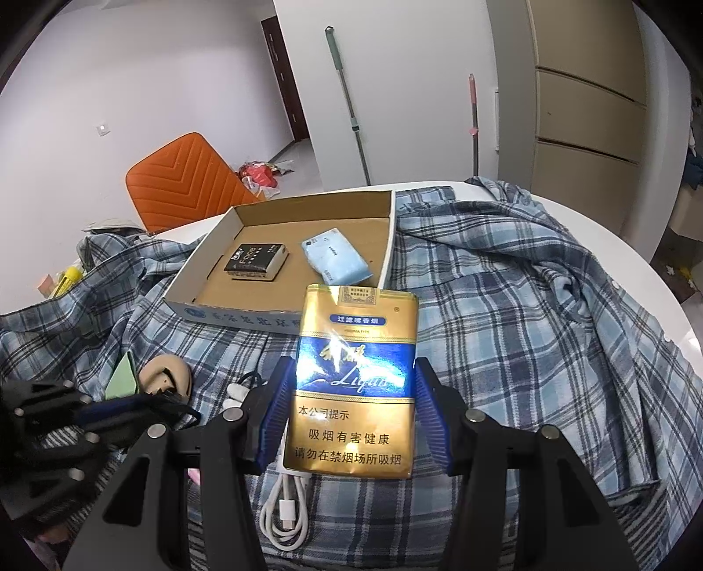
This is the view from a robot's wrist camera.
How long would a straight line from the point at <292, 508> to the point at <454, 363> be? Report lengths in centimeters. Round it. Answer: Straight line: 16 cm.
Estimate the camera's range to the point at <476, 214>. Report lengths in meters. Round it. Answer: About 0.27 m.
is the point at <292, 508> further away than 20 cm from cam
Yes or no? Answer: No.
